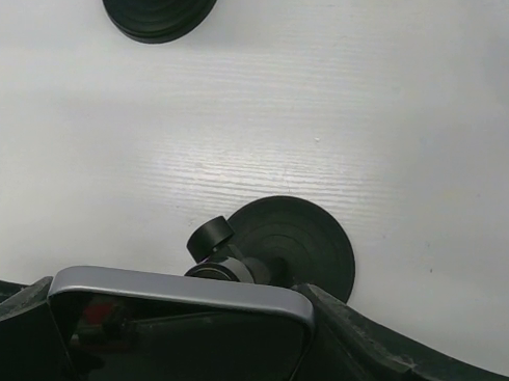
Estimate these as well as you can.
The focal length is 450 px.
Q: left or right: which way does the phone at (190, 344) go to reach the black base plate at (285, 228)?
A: right
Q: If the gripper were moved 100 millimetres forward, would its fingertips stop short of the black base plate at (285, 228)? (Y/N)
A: Y
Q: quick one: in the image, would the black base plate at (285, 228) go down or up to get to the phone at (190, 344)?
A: down
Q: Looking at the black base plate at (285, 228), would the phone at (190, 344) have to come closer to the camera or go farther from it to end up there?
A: farther
